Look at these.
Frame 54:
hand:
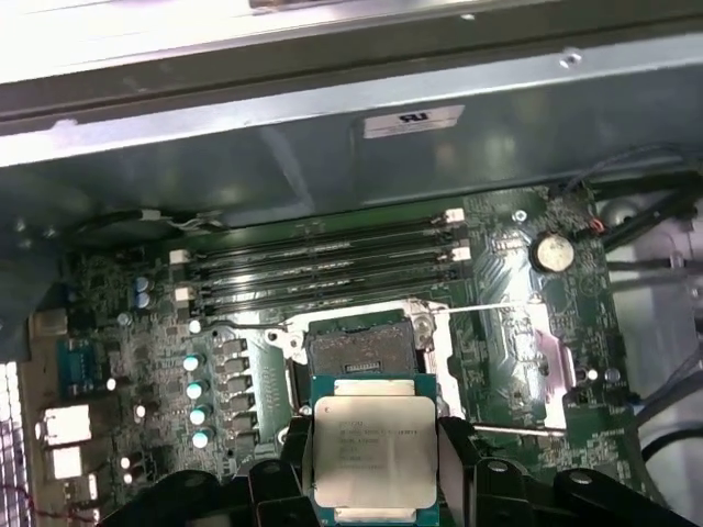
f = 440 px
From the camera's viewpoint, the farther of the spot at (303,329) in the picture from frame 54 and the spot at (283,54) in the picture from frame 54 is the spot at (303,329) in the picture from frame 54.
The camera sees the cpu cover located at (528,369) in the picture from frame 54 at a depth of 23.8 cm.
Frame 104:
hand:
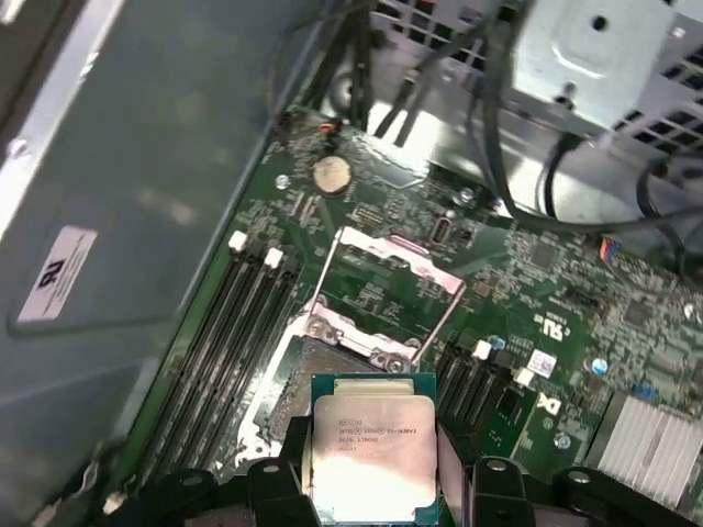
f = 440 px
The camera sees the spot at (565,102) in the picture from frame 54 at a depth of 13.7 cm.
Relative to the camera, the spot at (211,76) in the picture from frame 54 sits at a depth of 9.7 cm.
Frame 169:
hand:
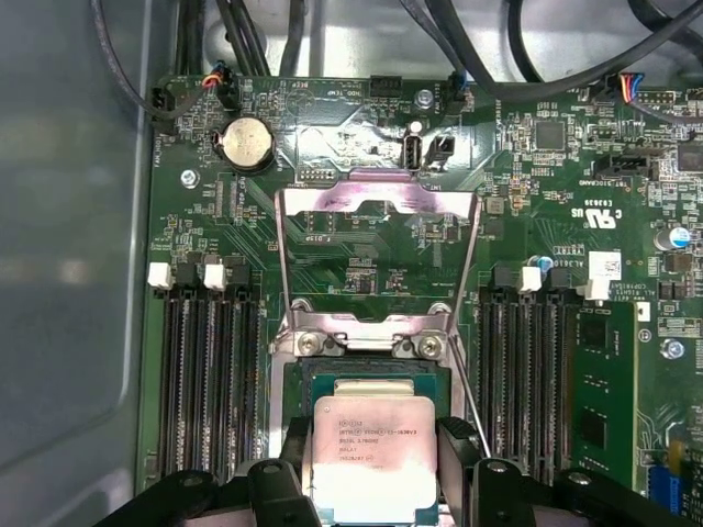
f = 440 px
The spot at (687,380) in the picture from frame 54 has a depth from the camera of 19.0 cm.
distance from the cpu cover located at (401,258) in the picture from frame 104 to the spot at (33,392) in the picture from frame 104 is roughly 16.8 cm
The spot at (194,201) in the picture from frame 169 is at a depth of 17.6 cm.
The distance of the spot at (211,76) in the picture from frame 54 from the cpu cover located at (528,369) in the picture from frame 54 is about 21.5 cm.
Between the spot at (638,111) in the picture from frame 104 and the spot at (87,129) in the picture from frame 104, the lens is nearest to the spot at (87,129) in the picture from frame 104.
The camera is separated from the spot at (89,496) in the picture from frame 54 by 22.2 cm.
